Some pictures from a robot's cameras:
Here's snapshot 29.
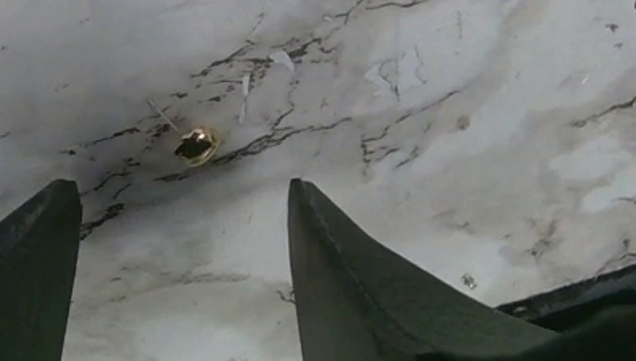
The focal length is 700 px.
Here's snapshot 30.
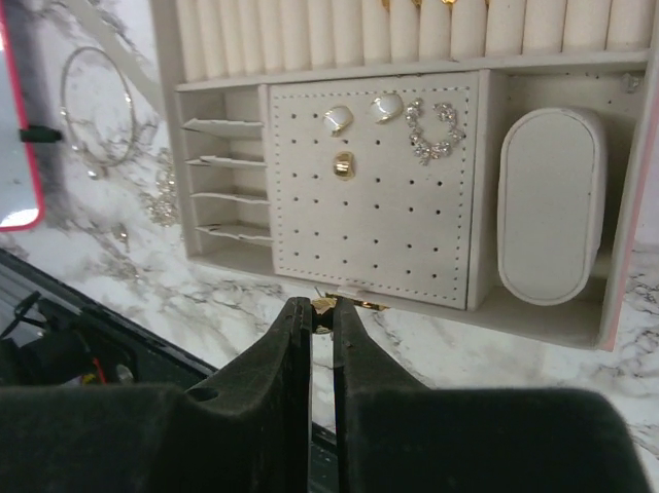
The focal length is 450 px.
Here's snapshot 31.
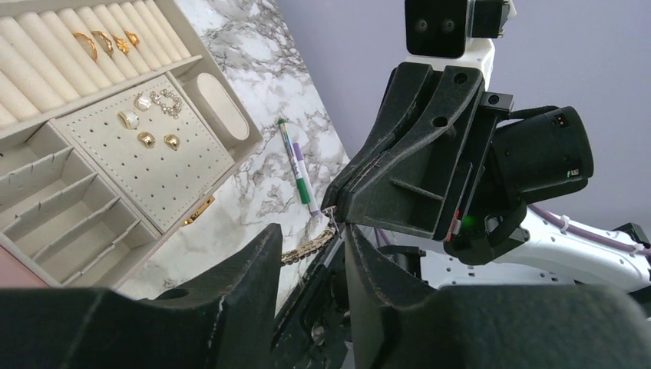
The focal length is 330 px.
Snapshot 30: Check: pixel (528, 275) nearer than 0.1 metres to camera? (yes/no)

No.

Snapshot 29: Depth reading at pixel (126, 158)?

0.152 metres.

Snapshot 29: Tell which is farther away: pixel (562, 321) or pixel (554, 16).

Pixel (562, 321).

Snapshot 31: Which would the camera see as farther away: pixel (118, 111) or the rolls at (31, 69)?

Pixel (118, 111).

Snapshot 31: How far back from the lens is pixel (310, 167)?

0.584 metres.

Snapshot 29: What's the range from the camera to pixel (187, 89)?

0.149 metres.

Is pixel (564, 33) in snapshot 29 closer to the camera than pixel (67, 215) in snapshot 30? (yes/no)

Yes.

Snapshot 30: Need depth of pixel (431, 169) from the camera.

0.184 metres.

